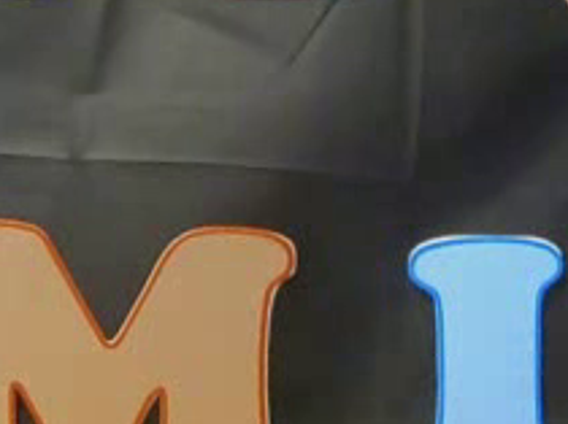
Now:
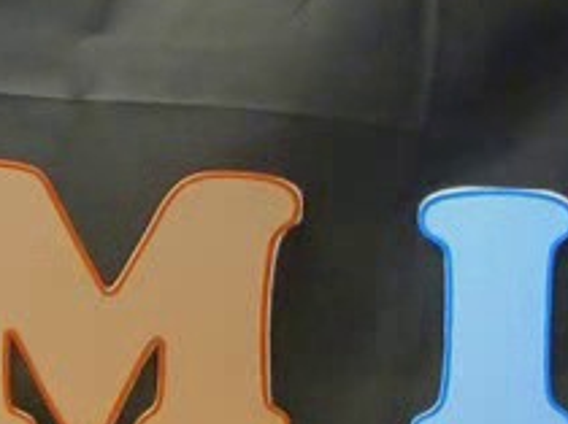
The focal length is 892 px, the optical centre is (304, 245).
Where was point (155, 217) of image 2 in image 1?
[154, 271]
